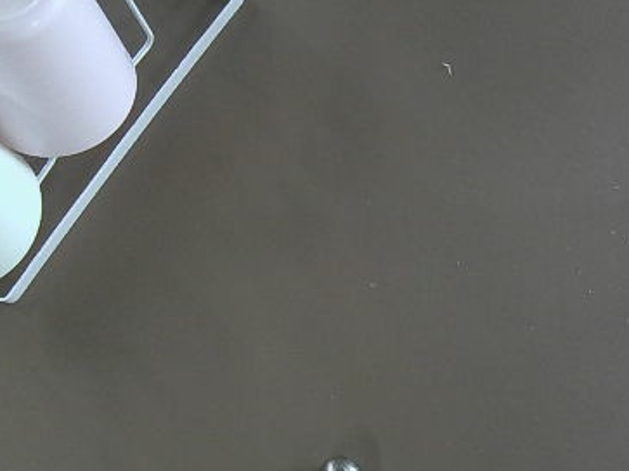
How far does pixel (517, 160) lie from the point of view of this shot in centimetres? 47.5
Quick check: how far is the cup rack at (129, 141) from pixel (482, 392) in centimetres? 25.0
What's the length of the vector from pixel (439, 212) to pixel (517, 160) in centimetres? 5.6
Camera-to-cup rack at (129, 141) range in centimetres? 47.5
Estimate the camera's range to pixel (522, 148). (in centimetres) 47.6
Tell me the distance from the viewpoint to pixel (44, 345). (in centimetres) 45.6
